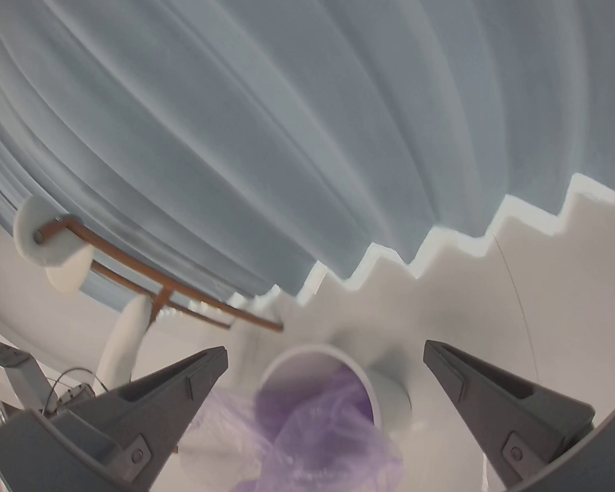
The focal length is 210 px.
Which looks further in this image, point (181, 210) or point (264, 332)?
point (264, 332)

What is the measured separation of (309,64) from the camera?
8.82 inches

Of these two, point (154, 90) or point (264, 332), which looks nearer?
point (154, 90)

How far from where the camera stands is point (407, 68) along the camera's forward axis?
216 mm

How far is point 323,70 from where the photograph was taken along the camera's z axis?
23.5 centimetres

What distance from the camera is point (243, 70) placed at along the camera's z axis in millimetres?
274

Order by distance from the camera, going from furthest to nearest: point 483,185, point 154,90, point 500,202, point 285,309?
point 285,309, point 500,202, point 483,185, point 154,90

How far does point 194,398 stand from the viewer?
0.218 ft

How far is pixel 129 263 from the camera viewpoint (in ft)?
1.36

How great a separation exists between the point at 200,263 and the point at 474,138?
2.565ft

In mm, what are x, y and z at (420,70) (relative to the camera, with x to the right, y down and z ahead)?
(142, -230, 206)

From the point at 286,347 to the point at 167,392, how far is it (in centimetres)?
67.0

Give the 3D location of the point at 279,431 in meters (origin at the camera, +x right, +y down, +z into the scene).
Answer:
(-0.053, 0.304, 0.285)

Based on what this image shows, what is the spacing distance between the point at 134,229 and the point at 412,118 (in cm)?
79.0

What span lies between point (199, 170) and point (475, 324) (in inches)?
27.42

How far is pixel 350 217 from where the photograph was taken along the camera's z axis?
20.77 inches

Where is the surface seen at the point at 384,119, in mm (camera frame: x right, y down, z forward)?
(122, -205, 302)

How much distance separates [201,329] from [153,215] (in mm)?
794

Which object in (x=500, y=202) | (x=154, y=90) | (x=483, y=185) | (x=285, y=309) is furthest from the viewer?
(x=285, y=309)

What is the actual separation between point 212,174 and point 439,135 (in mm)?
475

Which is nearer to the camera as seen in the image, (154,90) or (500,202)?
(154,90)

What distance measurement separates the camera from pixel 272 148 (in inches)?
15.04

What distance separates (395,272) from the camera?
548 mm
